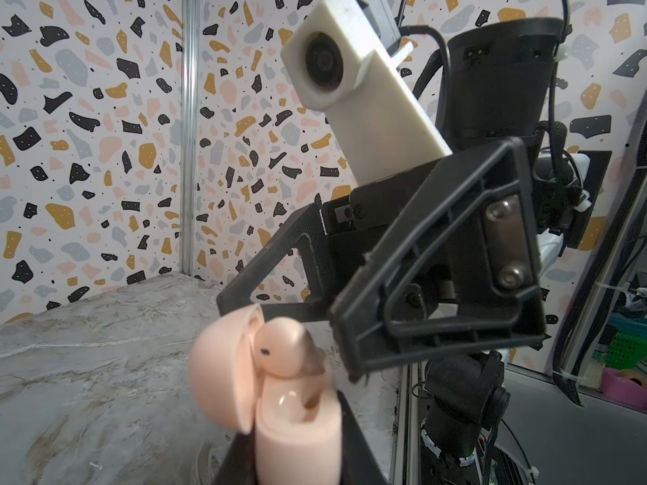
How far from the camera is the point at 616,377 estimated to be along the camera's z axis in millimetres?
620

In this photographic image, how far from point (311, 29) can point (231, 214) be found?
0.772 metres

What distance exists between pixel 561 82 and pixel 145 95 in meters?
0.911

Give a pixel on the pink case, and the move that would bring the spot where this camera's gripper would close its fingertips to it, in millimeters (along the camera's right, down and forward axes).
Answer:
(292,423), offset (3, -16, -30)

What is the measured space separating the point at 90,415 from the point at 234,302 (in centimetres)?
38.9

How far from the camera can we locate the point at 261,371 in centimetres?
7.2

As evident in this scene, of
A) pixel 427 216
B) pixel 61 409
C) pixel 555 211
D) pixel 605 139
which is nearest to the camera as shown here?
pixel 427 216

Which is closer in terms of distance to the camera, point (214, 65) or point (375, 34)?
point (375, 34)

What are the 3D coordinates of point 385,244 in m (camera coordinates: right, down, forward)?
(0.017, 0.001, 0.078)

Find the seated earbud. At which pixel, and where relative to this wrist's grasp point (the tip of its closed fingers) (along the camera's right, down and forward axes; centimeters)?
(283, 348), offset (-0.1, -2.8, -1.9)

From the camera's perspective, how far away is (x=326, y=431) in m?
0.059

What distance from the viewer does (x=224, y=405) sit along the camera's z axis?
59 mm

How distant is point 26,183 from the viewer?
1.561ft

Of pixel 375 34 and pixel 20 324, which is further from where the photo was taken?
pixel 20 324

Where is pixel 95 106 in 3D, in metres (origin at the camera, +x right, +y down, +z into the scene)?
(-0.507, -0.284, 0.570)

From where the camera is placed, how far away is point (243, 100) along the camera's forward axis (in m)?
0.776

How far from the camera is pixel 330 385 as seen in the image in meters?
0.074

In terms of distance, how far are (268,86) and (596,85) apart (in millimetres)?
685

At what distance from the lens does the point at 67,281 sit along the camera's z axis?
1.851 ft
